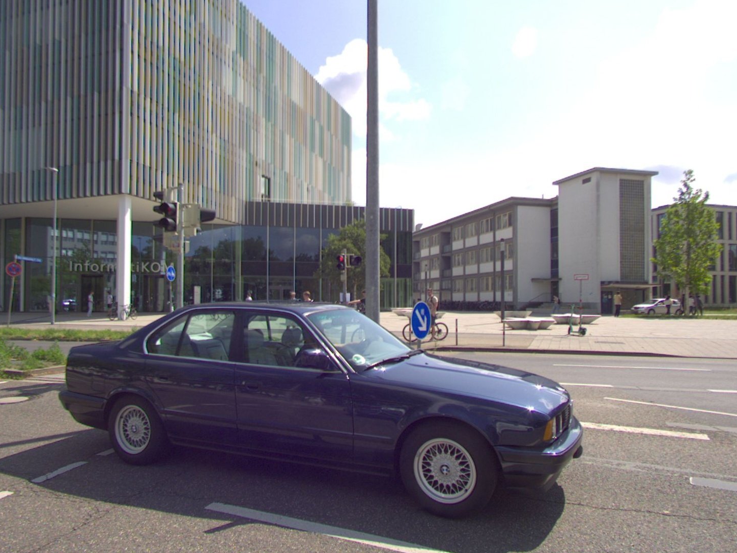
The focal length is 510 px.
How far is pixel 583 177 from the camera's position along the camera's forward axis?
4882 cm

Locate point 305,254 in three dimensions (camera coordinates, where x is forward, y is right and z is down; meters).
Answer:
(47.77, -6.02, -2.05)

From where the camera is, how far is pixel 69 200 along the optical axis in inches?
1334

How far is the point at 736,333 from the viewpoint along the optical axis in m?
21.4

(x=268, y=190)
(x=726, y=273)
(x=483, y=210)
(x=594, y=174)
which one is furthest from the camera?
(x=726, y=273)

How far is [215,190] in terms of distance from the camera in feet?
138

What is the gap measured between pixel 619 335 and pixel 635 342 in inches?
113

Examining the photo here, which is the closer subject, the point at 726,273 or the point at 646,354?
the point at 646,354

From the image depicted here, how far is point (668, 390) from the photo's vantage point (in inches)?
331

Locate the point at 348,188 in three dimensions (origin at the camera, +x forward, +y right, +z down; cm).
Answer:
(7450, -305, -1247)

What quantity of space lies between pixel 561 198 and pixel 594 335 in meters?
34.3

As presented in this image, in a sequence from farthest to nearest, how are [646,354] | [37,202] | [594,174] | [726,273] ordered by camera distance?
1. [726,273]
2. [594,174]
3. [37,202]
4. [646,354]

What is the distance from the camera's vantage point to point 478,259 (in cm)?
5953

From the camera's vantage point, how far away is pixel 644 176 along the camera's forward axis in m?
49.2

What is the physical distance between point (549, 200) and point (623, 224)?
24.0ft

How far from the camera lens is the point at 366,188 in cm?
822

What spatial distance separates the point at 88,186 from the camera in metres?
33.3

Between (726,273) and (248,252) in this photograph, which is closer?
(248,252)

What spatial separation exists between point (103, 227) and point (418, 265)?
46957mm

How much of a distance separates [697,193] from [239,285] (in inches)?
1393

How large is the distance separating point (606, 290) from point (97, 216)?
1748 inches

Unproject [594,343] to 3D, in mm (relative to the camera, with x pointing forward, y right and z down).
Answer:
(17823, 7711, 2245)

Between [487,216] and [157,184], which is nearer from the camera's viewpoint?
[157,184]
